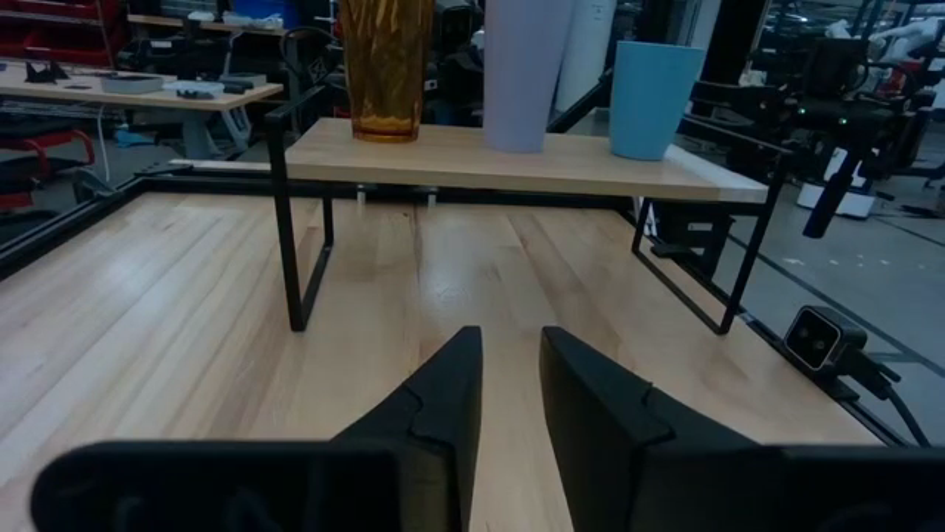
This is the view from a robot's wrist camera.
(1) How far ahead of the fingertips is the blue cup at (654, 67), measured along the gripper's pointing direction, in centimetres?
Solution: approx. 37.7 cm
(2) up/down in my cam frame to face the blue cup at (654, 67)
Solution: up
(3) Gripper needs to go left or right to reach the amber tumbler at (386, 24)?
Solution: left
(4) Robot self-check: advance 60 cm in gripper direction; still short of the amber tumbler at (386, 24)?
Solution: nope
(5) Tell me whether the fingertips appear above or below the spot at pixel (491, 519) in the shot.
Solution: above
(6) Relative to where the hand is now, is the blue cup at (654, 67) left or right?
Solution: right
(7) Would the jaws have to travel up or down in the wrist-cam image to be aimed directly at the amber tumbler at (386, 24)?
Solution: up
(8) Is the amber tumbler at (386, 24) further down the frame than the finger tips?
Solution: nope
